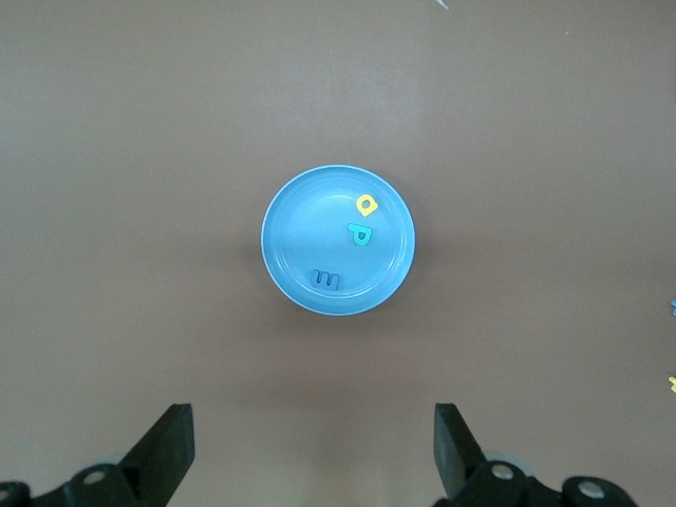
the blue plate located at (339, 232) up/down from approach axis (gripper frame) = up 6.2 cm
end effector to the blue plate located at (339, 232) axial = 38.3 cm
